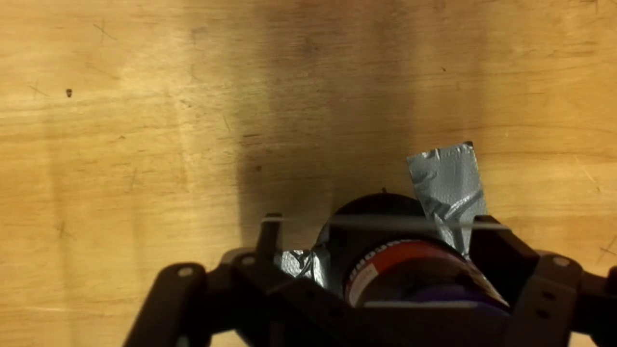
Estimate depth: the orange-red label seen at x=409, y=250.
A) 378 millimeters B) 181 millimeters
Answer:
B
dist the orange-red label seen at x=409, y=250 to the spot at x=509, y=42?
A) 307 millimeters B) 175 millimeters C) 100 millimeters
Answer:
B
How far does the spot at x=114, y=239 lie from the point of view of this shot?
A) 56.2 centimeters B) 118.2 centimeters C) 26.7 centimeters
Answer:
C
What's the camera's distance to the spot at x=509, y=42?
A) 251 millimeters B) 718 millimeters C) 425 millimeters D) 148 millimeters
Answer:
A
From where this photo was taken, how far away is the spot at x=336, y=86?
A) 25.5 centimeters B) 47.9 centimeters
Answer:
A
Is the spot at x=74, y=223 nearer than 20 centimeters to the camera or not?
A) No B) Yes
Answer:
A
